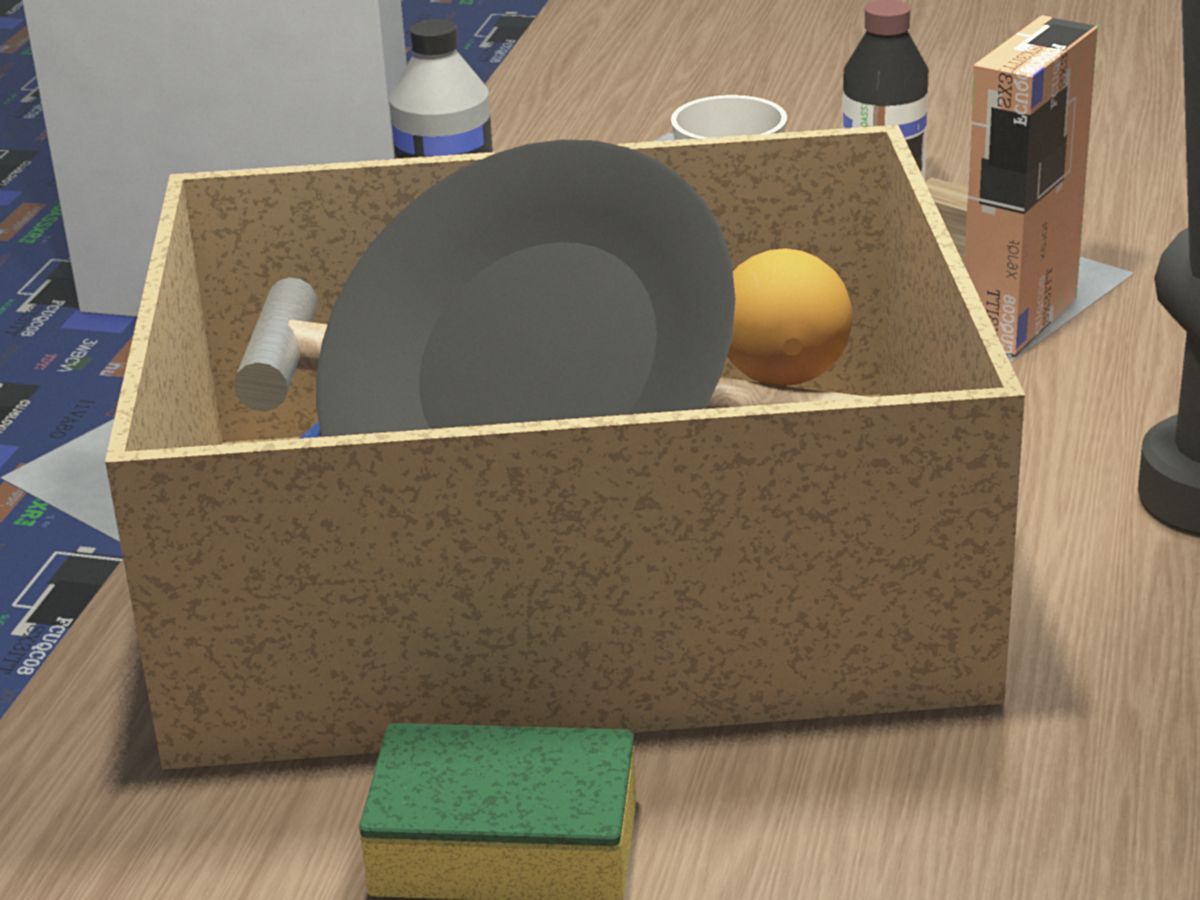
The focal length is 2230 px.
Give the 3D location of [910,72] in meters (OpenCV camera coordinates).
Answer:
(0.204, -0.248, 1.463)

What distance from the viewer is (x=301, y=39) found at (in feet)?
8.20

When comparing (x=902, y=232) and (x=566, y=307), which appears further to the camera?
(x=902, y=232)

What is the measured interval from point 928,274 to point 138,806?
469 millimetres

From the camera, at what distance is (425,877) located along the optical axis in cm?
95.6

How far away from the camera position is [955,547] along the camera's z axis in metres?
1.01

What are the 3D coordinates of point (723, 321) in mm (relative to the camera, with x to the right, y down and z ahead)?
(58, -60, 1048)

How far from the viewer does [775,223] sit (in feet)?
4.09

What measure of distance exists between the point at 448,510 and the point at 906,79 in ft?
2.01

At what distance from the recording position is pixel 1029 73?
1.25m

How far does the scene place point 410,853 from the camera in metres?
0.95

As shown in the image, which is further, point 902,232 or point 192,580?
point 902,232

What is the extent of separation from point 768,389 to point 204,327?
328mm

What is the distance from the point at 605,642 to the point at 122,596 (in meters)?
0.29

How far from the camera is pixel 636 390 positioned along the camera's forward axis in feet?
3.52

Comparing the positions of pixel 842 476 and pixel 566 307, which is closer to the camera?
pixel 842 476

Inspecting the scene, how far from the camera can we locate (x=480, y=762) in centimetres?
98.0
